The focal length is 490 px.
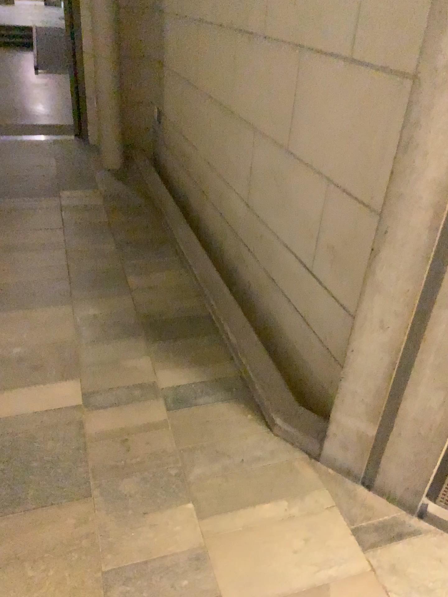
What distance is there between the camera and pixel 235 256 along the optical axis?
294 cm

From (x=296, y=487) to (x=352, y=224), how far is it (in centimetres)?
92

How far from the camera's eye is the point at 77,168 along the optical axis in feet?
14.4

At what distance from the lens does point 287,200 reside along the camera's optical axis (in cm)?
219

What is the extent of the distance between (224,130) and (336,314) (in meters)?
1.50

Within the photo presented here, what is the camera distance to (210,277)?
8.98 ft

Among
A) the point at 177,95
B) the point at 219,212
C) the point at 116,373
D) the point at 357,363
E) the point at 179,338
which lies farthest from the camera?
the point at 177,95

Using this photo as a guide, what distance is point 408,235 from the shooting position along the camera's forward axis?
124 cm

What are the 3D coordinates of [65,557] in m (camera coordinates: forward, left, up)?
(1.40, 0.45, -0.75)

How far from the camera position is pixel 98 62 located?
4.30 m

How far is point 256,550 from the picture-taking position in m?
1.47

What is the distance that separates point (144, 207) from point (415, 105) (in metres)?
2.77

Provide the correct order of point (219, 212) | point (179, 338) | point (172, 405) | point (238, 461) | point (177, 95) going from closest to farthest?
point (238, 461) → point (172, 405) → point (179, 338) → point (219, 212) → point (177, 95)

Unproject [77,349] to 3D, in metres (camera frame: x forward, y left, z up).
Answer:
(2.20, 0.65, -0.26)

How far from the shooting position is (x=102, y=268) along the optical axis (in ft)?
9.36

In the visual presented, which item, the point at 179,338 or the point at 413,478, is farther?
the point at 179,338

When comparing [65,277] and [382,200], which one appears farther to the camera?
[65,277]

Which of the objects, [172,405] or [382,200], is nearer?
[382,200]

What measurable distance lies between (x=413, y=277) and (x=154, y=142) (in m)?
3.79

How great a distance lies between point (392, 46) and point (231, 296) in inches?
67.8

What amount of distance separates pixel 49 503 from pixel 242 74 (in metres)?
2.13

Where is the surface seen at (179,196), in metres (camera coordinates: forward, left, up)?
(4.08, 0.36, 0.79)

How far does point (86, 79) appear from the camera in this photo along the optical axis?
4.78 m
